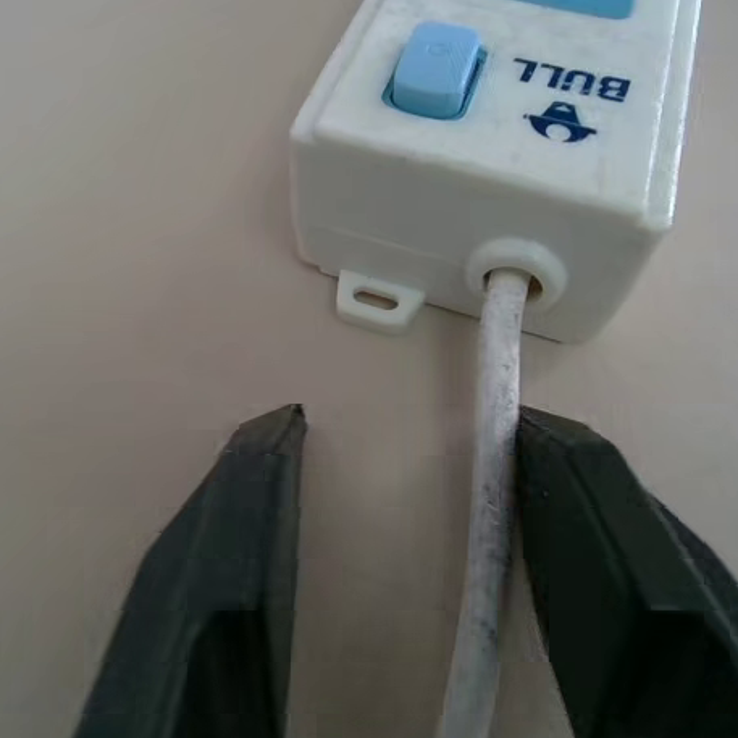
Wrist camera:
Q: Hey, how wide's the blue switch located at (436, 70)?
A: About 1.2cm.
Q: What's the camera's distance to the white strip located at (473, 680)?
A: About 8.1cm.
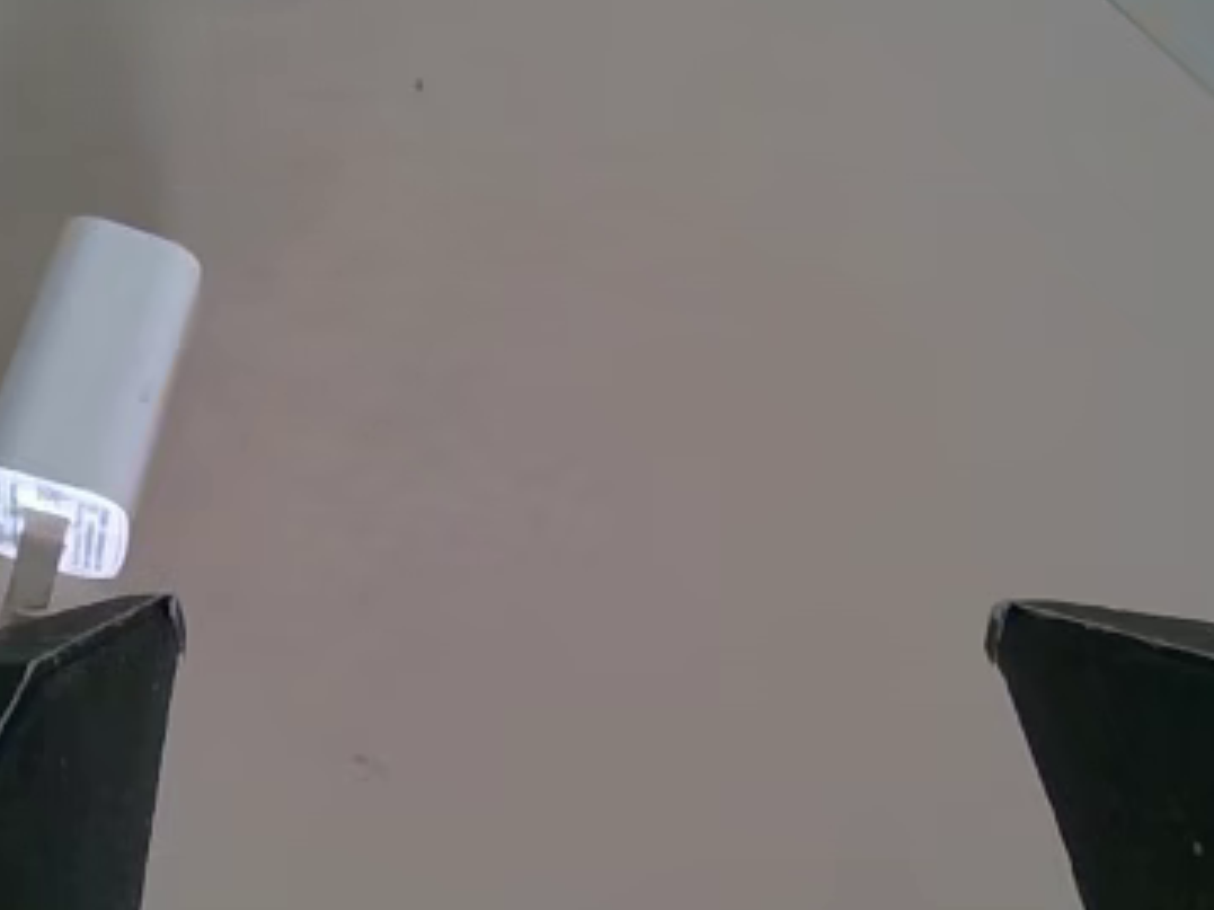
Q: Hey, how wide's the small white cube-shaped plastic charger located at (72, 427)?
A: About 2.4cm.
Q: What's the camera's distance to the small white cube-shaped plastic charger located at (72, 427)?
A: About 19.9cm.
